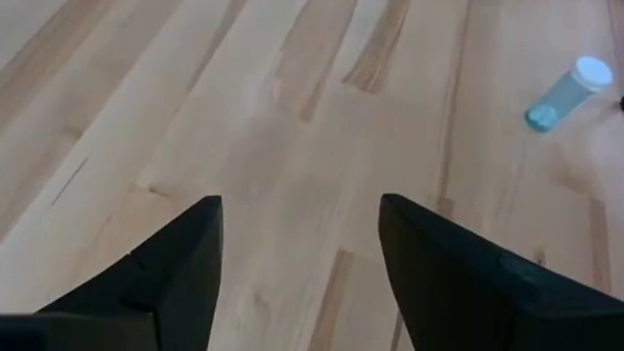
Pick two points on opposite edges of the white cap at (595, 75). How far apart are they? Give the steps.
True size ≈ 2.6 cm
Edge pixels: (574, 65), (610, 83)
Size in the image = √((610 - 574)² + (83 - 65)²) = 40 px
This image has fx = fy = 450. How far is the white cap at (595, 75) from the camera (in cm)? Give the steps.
Depth = focal length · true size / size in the image = 450 · 2.6 / 40 = 29.2 cm
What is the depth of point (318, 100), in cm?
33.4
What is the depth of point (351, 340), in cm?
24.6
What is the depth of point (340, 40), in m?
0.372
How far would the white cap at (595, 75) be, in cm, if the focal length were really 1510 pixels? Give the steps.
Depth = focal length · true size / size in the image = 1510 · 2.6 / 40 = 98.2 cm
